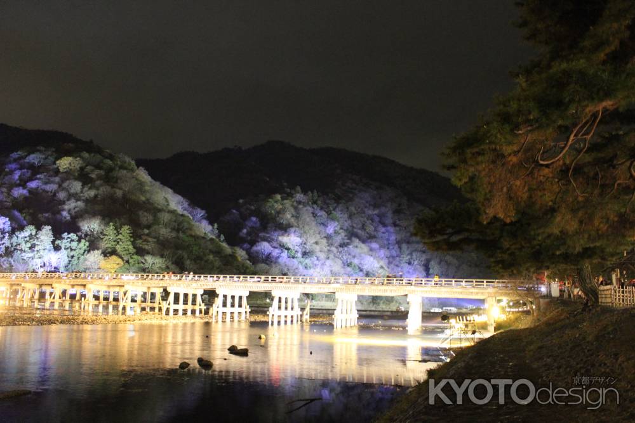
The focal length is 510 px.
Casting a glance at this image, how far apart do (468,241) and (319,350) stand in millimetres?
18211

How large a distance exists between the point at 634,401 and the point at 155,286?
4275 centimetres

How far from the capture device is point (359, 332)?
124ft

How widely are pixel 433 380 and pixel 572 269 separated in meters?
9.08

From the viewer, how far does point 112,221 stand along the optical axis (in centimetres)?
6112

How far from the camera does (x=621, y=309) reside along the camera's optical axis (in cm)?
1166

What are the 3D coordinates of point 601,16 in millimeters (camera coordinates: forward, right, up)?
(6414, 3580, 2456)

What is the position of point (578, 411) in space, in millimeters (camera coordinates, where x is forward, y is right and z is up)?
(6562, 3360, -2578)

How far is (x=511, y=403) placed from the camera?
7.66 metres

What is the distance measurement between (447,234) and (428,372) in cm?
736

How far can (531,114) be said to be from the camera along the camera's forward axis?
554 cm

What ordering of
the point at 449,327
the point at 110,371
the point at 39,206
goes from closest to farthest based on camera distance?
the point at 110,371, the point at 449,327, the point at 39,206

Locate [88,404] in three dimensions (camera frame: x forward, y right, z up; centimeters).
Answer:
(1374, -618, -521)

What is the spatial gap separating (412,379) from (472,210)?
1043 centimetres

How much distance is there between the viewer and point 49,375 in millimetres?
17484

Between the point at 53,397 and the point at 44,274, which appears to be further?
the point at 44,274

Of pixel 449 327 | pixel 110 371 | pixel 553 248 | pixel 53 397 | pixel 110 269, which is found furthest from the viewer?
pixel 110 269

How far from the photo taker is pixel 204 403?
1445cm

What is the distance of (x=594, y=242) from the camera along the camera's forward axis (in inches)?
332

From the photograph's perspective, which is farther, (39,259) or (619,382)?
(39,259)

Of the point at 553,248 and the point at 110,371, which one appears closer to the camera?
the point at 553,248

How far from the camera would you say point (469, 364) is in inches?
471

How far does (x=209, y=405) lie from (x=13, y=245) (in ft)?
174
